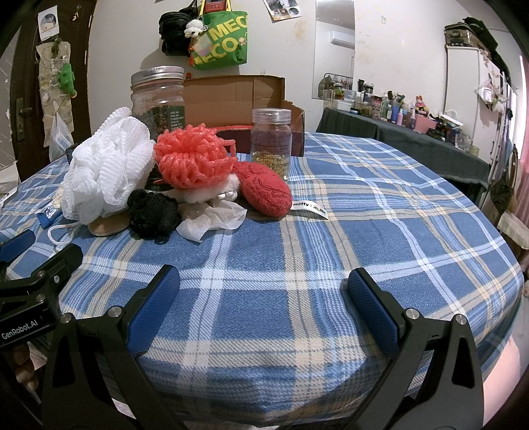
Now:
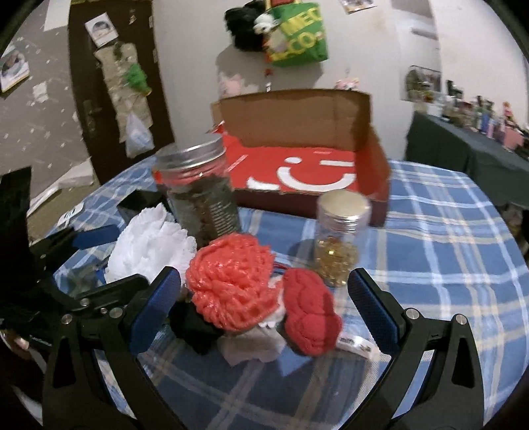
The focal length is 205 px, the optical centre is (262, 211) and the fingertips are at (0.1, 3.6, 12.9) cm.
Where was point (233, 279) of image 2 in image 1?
[199, 144]
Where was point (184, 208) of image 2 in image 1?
[145, 119]
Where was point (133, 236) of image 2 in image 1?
[104, 129]
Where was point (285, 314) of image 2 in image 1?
[240, 185]
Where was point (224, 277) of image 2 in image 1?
[191, 141]
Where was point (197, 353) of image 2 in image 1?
[158, 244]
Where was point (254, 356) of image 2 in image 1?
[220, 226]
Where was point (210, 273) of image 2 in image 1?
[178, 137]
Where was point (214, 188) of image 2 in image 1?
[173, 99]
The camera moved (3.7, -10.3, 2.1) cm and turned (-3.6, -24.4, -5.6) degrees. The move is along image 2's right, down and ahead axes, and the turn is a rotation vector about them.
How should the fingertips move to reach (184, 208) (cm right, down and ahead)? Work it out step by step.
In image 1: (145, 119)
Lens distortion: too large to triangulate
Estimated depth ≈ 15.2 cm
Right of the camera ≈ -6.1 cm
Down from the camera ≈ -0.2 cm
Offset = (right, down, depth) − fingertips = (-6.1, -0.2, 15.2) − (0.1, 3.6, 12.9) = (-6.2, -3.8, 2.3) cm
Is that point where the fingertips would close? no
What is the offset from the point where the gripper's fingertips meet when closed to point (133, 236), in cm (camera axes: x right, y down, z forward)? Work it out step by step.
In image 1: (104, 129)
Lens distortion: too large to triangulate
Estimated depth ≈ 13.3 cm
Right of the camera ≈ -9.9 cm
Down from the camera ≈ 1.9 cm
Offset = (right, down, depth) − fingertips = (-9.9, 1.9, 13.3) − (0.1, 3.6, 12.9) = (-10.0, -1.7, 0.4) cm
Is that point where the fingertips would close? no
